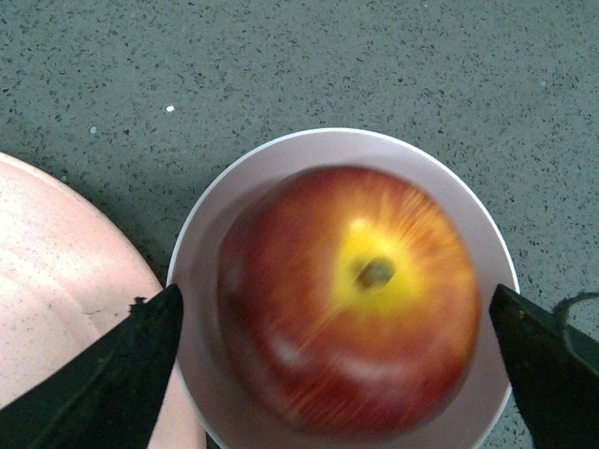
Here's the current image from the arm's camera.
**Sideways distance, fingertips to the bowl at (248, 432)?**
2.5 cm left

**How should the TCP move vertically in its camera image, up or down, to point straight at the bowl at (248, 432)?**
Down

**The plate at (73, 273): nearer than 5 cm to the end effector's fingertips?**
No

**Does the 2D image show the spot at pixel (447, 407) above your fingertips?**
No

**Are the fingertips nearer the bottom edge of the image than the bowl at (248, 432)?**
No

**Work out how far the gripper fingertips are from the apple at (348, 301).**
Roughly 1.3 cm

